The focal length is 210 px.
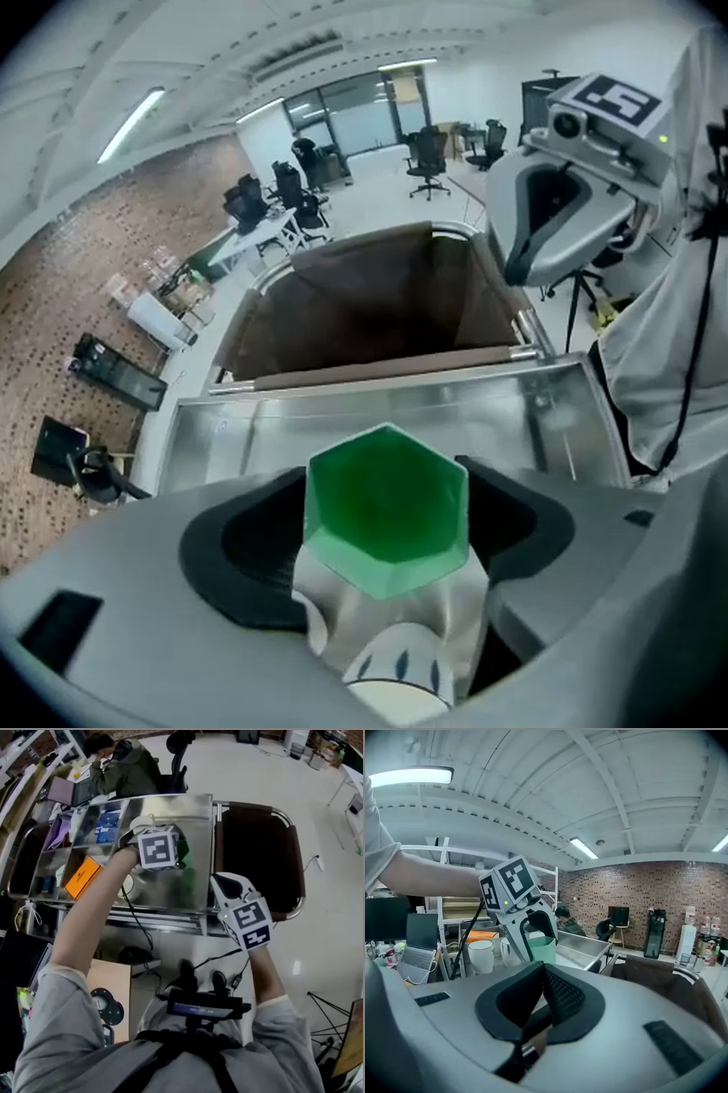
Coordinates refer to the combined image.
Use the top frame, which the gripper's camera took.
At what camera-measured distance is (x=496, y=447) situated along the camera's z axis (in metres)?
0.183

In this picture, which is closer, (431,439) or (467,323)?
(431,439)

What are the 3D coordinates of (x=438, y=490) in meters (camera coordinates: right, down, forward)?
(0.034, 0.059, 0.087)

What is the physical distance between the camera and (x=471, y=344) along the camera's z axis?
32.7cm

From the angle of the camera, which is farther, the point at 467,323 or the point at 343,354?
the point at 343,354

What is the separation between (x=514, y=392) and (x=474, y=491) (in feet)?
0.507

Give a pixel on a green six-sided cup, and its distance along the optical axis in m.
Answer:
(389, 505), 0.097 m

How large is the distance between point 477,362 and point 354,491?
14.3 centimetres

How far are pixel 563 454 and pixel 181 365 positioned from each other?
121.65 inches

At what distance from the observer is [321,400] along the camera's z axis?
0.623 feet

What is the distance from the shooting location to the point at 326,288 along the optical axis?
0.425 metres

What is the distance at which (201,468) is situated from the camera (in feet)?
0.780

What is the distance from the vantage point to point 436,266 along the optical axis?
36.2cm

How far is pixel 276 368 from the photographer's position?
423 mm

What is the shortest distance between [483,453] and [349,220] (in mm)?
2552

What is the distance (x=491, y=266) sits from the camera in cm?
23.5

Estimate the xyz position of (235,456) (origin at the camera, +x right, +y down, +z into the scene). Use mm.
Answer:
(-174, 125, 254)

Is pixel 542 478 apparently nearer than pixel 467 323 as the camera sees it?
Yes
